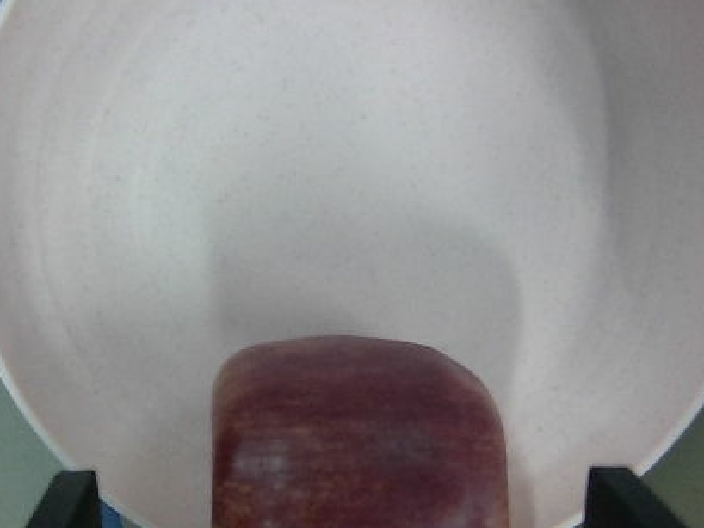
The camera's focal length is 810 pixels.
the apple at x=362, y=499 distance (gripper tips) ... 0.6 cm.
